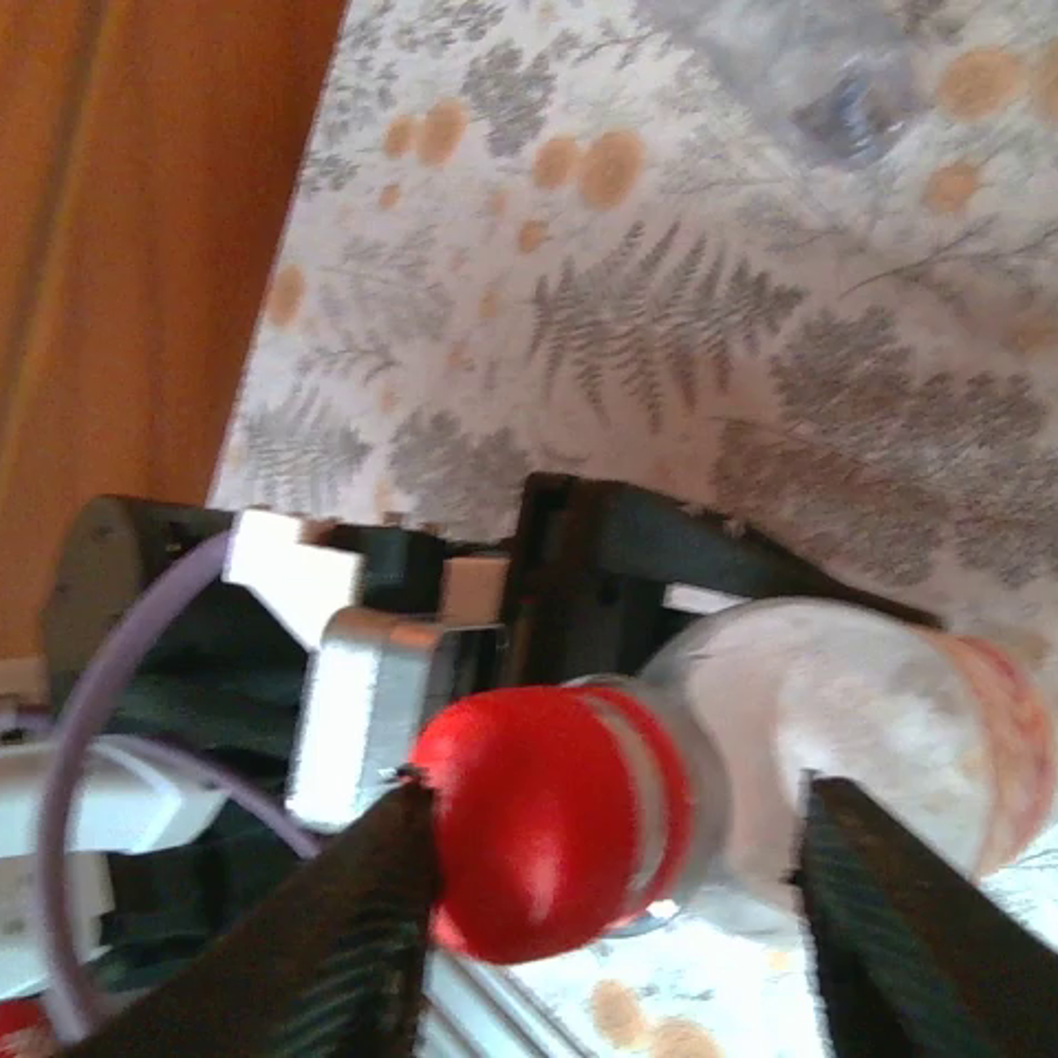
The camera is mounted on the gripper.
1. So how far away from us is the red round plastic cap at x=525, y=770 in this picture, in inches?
Roughly 3.7 in from the viewpoint.
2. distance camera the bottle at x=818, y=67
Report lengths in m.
Estimated at 0.358 m.
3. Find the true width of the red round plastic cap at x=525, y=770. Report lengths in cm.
Something like 2.2 cm.
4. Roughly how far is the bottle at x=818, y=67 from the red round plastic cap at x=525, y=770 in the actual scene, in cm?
Just about 36.0 cm.
